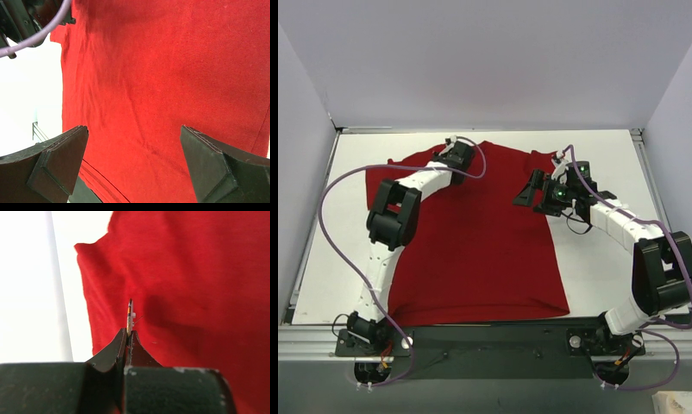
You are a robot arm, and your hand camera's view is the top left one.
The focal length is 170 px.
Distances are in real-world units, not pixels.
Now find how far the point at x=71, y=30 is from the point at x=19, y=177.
0.441 metres.

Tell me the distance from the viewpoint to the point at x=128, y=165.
0.329 metres.

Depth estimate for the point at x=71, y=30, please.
0.433 metres.

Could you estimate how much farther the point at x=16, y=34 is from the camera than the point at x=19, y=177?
0.155 metres.

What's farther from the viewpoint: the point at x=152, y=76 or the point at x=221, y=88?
The point at x=152, y=76.

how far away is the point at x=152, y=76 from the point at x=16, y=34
0.200 metres.

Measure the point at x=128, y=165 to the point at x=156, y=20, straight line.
0.266 metres.

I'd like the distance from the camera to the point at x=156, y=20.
0.251 metres.

